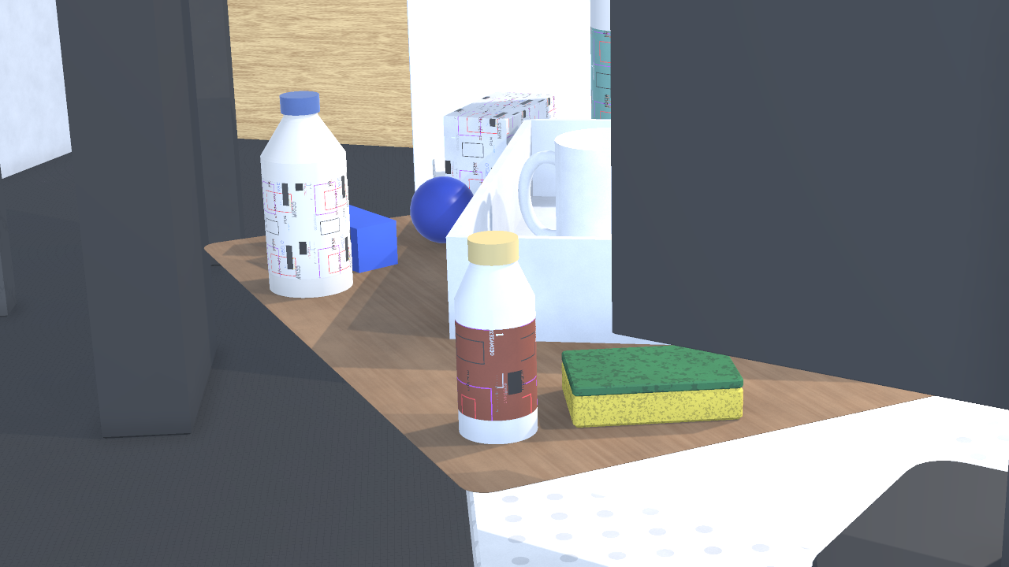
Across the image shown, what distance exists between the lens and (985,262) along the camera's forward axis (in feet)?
2.560

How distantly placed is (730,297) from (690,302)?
0.080ft

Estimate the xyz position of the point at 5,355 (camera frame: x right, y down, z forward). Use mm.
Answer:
(-916, 132, 3006)

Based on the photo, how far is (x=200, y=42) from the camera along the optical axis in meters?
3.375

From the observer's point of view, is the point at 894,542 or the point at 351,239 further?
the point at 351,239

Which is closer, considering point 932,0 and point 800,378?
point 932,0

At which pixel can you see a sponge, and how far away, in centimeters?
[649, 386], 98.9 centimeters

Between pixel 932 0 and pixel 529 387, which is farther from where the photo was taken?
pixel 529 387

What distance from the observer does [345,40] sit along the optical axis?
179.27 inches

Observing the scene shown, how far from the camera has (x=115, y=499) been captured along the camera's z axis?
2393 millimetres

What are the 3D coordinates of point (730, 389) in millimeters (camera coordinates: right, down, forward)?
(137, 64, 995)

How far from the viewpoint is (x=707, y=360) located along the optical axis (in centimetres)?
102.6

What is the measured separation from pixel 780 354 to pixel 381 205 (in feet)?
10.358

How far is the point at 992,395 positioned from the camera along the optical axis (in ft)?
2.612

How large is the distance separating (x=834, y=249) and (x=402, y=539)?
150.1cm

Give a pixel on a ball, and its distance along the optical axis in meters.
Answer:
(438, 206), 1.358 meters

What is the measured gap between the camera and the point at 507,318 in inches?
37.48

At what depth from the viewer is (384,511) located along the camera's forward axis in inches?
91.80

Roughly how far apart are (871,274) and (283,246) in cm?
55.8
